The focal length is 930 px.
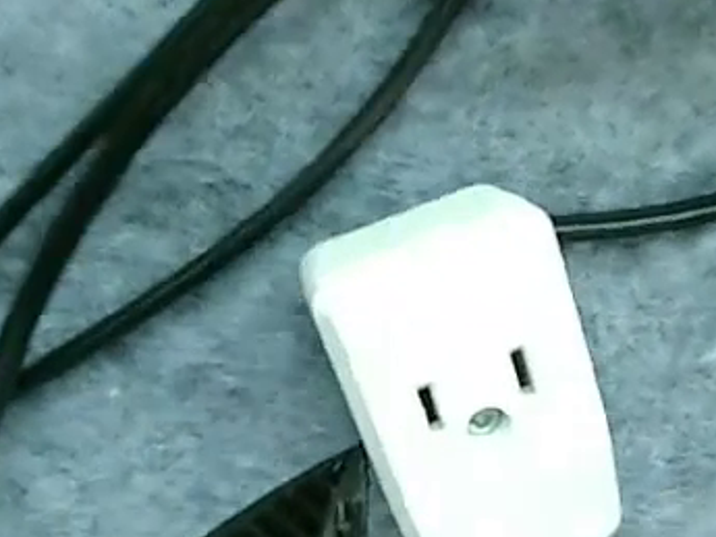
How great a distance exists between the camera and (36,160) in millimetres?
127

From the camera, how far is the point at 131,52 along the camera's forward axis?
0.13 meters

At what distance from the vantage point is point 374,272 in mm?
107

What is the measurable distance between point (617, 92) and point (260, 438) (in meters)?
0.07

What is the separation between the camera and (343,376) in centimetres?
11.1

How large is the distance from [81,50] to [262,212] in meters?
0.03

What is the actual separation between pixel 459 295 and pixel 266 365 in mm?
36

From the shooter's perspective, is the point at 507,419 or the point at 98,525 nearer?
the point at 507,419

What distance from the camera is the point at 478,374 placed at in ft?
0.35

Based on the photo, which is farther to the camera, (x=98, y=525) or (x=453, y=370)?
(x=98, y=525)

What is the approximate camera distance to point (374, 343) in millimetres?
107

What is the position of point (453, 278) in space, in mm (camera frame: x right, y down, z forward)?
(11, 1, 106)

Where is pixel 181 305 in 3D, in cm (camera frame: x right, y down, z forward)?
(-2.4, 0.5, 12.9)

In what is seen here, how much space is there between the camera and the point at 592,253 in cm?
13.1

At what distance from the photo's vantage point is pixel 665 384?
0.13 m

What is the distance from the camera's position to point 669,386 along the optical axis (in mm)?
133

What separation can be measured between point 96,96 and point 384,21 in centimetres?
3.9

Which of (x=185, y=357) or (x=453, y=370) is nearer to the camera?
(x=453, y=370)

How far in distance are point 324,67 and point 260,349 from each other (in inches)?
1.54

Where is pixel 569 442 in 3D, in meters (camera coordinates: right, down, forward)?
(0.026, 0.021, 0.111)
